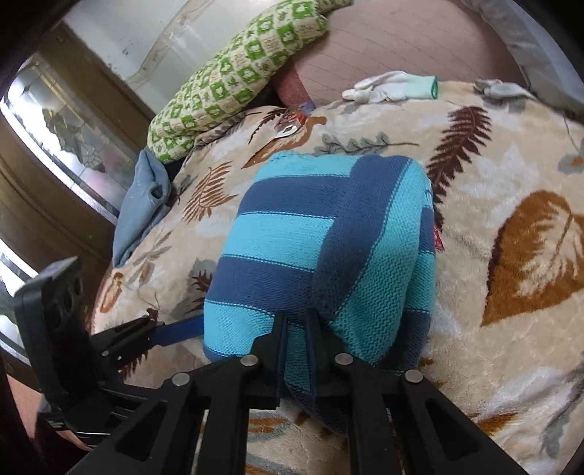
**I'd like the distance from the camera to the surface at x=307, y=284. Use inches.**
Around 4.9 in.

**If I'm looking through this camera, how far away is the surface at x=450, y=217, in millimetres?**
Close to 148 mm.

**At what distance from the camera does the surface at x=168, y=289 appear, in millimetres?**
Looks like 288 mm.

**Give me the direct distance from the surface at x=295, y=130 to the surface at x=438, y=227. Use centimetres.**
approx 30.5 cm

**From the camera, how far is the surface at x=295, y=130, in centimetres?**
It's roughly 35.0 cm from the lens.

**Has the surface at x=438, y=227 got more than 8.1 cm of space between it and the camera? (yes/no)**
yes

